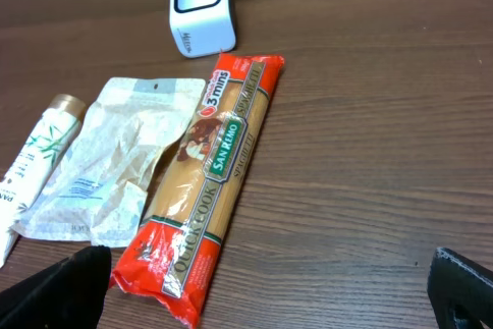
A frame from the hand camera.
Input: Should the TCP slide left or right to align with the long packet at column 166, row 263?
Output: Easy: left.
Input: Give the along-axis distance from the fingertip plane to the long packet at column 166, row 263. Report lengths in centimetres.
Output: About 12.8 cm along the axis.
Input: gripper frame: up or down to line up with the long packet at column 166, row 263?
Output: Go down.
